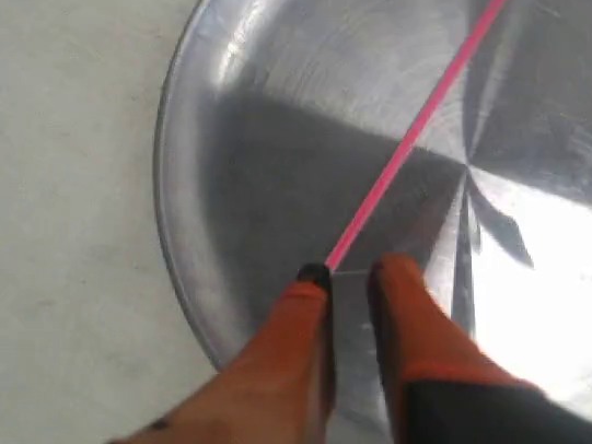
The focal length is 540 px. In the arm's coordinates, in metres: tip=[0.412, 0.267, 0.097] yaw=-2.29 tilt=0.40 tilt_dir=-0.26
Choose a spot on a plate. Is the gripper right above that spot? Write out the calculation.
Plate: at (274, 50)
Spot straight below the gripper: (395, 238)
Offset right in the picture ≈ -0.056 m
Offset up in the picture ≈ 0.081 m
Picture right, in the arm's axes = (cos(yaw), sin(yaw)) = (cos(-2.29), sin(-2.29)) = (-0.659, -0.752)
Picture up, in the arm's axes = (-sin(yaw), cos(yaw)) = (0.752, -0.659)
Move = offset right × picture right + offset up × picture up = -0.056 × (-0.659, -0.752) + 0.081 × (0.752, -0.659) = (0.098, -0.011) m
Target = tip + move = (0.412, 0.267) + (0.098, -0.011) = (0.510, 0.256) m
Distance to move = √(0.098² + (-0.011)²) = 0.099 m
Lined up (within 0.02 m)? 0.099 ≥ 0.02, so no
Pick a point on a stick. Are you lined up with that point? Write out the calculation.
Stick: at (438, 95)
Spot straight below the gripper: (395, 238)
Offset right in the picture ≈ 0.017 m
Offset up in the picture ≈ 0.061 m
Picture right, in the arm's axes = (cos(yaw), sin(yaw)) = (cos(-2.29), sin(-2.29)) = (-0.659, -0.752)
Picture up, in the arm's axes = (-sin(yaw), cos(yaw)) = (0.752, -0.659)
Move = offset right × picture right + offset up × picture up = 0.017 × (-0.659, -0.752) + 0.061 × (0.752, -0.659) = (0.035, -0.053) m
Target = tip + move = (0.412, 0.267) + (0.035, -0.053) = (0.447, 0.214) m
Distance to move = √(0.035² + (-0.053)²) = 0.064 m
Lined up (within 0.02 m)? 0.064 ≥ 0.02, so no
